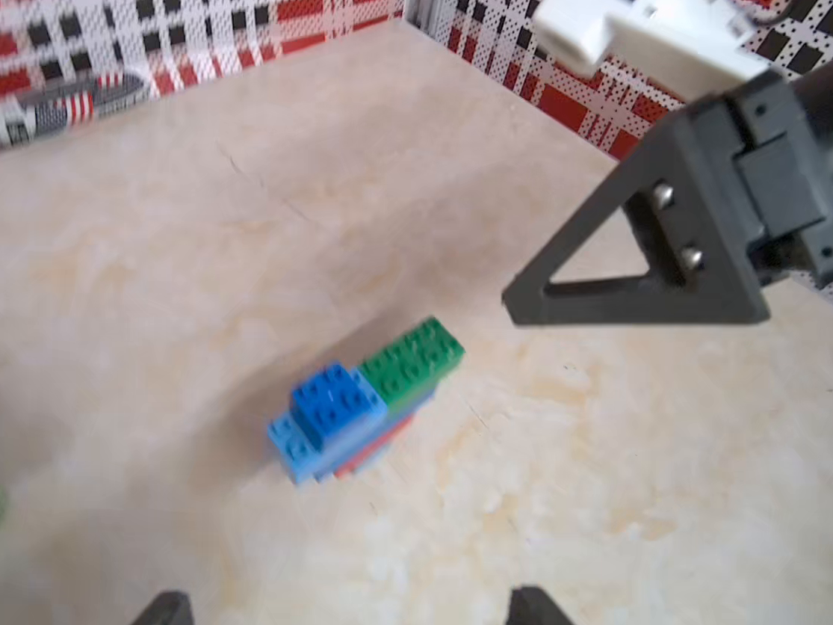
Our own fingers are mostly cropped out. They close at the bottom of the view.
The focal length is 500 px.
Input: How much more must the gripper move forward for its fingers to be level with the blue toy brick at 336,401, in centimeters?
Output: Roughly 15.7 cm
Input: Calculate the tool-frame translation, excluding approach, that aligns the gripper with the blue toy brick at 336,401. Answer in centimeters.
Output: Left 0.5 cm / down 6.3 cm
